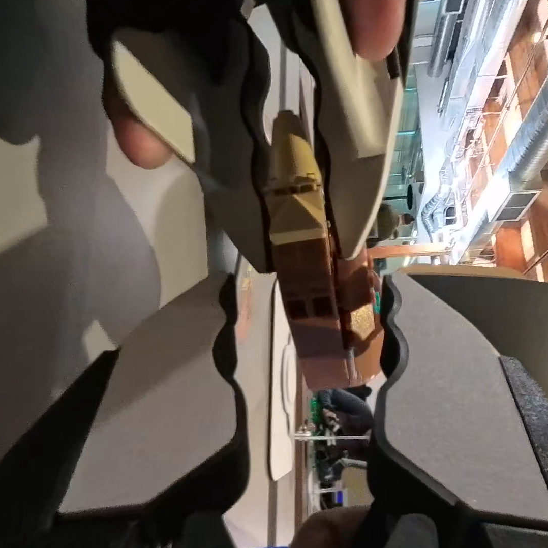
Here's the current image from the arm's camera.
> Depth to the spot at [233, 188], please. (in inches)
5.3 inches.
> For the spot at [379, 419] and the spot at [127, 223], which is farther from the camera?
The spot at [127, 223].
> What distance separates the spot at [496, 505] from the spot at [538, 400]? (in inches)
1.1 inches.
> nearer the camera? the spot at [511, 324] or the spot at [538, 400]
The spot at [538, 400].
> Has the spot at [496, 505] got more than 1 inch of space between it and the camera? Answer yes or no.
Yes.
> need distance the spot at [233, 188] to the spot at [379, 419]
(in inches)
3.5 inches.
